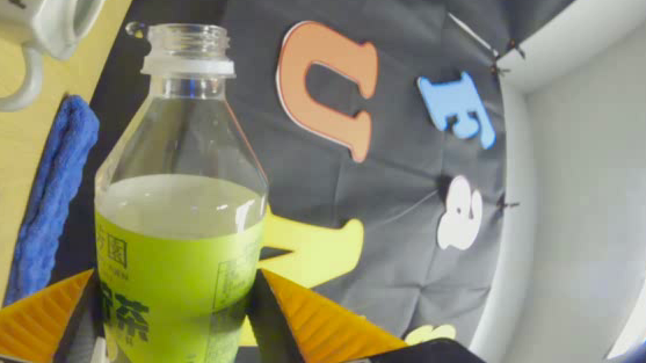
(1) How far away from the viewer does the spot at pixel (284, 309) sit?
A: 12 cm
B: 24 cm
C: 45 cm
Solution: A
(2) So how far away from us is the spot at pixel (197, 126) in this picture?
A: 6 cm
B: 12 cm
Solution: B
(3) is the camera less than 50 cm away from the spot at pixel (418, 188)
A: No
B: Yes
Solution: A
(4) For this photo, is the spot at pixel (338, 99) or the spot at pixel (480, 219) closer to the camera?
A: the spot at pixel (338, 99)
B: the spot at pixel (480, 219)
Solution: A
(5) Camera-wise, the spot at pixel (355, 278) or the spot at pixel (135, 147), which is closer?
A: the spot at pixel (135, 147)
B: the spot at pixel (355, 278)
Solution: A
